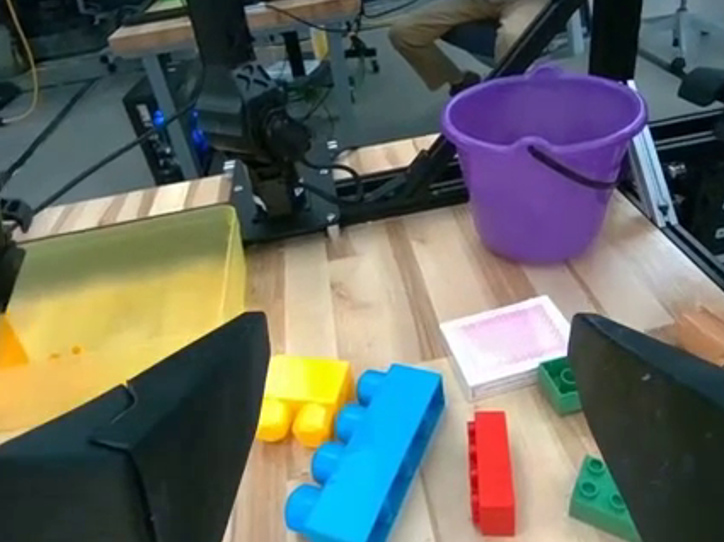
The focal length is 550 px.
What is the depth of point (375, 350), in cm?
45.5
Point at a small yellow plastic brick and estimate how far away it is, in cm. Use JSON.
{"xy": [309, 382], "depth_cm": 39.4}
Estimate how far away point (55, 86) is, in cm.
425.9
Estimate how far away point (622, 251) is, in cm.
51.0
